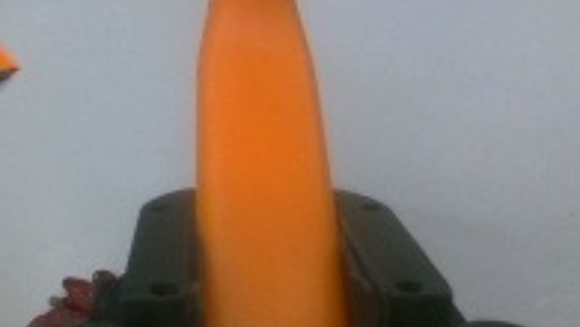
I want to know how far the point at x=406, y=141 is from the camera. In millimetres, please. I'd say 251mm.
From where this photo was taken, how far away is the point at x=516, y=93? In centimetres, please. Depth: 26.3cm.
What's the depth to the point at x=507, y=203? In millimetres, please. It's roughly 225mm from the lens.
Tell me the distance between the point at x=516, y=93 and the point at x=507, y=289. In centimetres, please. 9.1cm or so.
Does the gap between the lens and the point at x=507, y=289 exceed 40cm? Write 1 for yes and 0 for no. 0
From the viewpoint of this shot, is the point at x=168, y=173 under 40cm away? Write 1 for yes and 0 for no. 1
